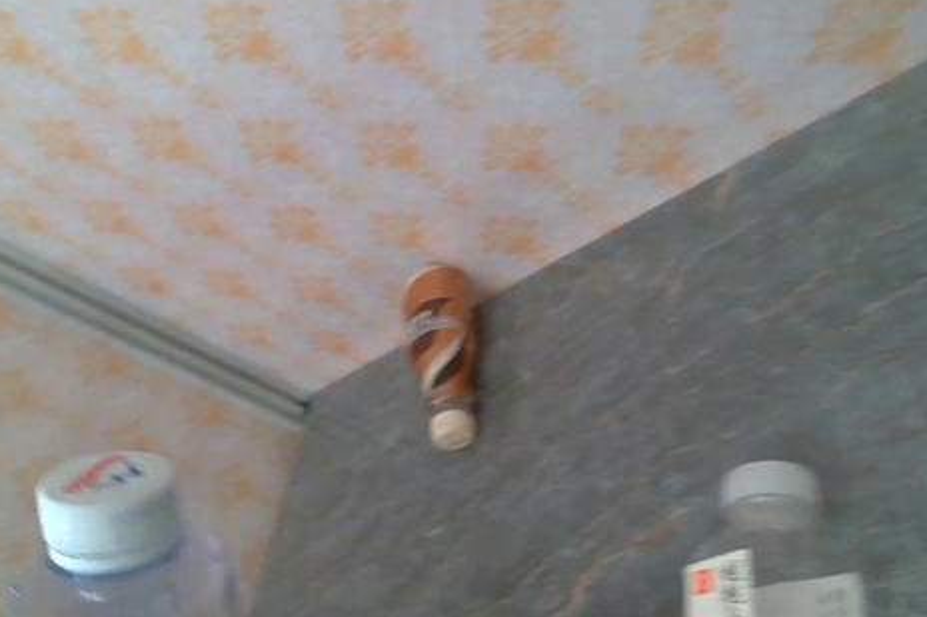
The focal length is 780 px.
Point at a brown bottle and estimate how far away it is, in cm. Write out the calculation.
Pixel: (438, 306)
Opposite edges: (413, 361), (478, 352)
Span in pixels = √((478 - 413)² + (361 - 352)²) = 66 px
Actual span ≈ 5.3 cm
Depth = focal length · actual span / span in pixels = 780 · 5.3 / 66 = 62.6 cm
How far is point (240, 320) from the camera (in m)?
0.831
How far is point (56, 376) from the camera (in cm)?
79.8
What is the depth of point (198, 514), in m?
0.857
